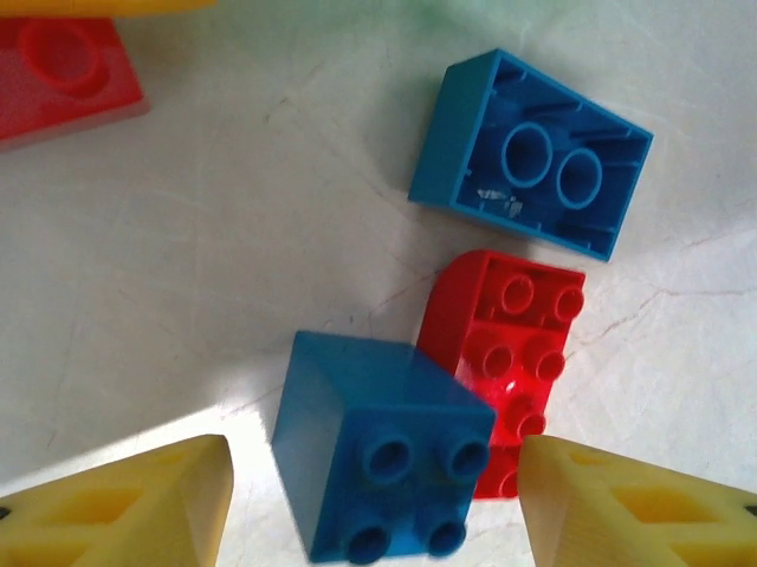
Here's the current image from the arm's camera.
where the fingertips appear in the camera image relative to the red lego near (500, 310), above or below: below
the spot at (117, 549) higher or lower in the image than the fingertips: lower
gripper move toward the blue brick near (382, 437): right: 1 mm, up: 16 mm, back: 11 mm
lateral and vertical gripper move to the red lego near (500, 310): right: 29 mm, up: 20 mm
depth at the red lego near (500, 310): 108 mm
